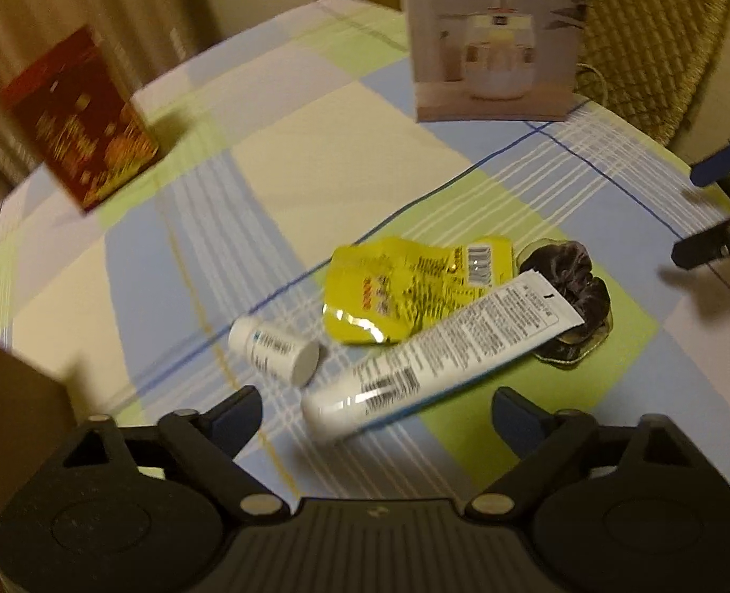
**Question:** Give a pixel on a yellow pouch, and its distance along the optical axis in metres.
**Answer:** (407, 287), 0.207 metres

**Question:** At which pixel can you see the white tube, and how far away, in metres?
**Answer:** (439, 356), 0.171 metres

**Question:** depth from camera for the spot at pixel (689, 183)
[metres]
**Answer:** 0.230

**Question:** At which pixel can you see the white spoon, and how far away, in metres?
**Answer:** No white spoon visible.

